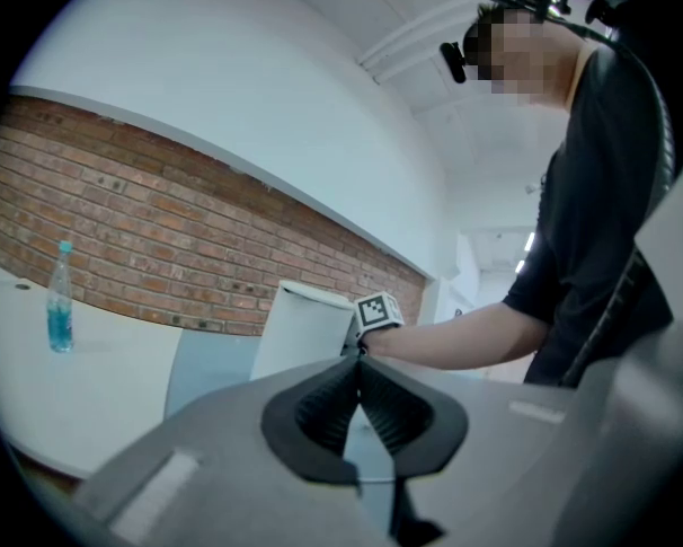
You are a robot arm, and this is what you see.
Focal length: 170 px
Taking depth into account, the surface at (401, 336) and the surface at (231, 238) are 70 centimetres apart.
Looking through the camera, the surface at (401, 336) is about 27 centimetres away.
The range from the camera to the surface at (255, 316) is 70 centimetres.
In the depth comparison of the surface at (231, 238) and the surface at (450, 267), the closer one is the surface at (231, 238).
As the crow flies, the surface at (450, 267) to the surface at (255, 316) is 195 centimetres.
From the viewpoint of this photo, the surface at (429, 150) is 160 centimetres away.
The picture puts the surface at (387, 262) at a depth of 135 centimetres.
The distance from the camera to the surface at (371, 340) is 29 centimetres.
